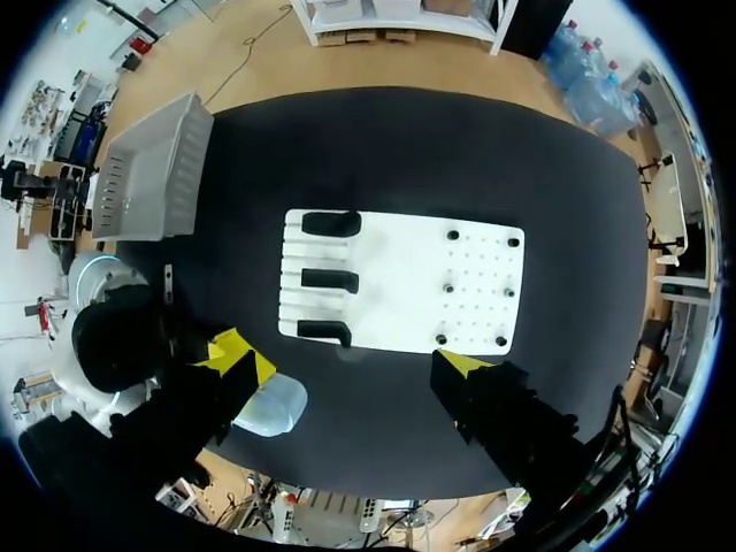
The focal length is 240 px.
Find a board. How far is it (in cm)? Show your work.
Pixel: (403, 247)
Edges: (394, 350), (406, 214)
Size in the image = sqrt((406 - 394)**2 + (350 - 214)**2) = 137 px
True size ~ 15.7 cm
Distance = focal length * true size / size in the image = 240 * 15.7 / 137 = 27.5 cm
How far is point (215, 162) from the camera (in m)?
0.312
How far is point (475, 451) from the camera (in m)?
0.263
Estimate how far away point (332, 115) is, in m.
0.281
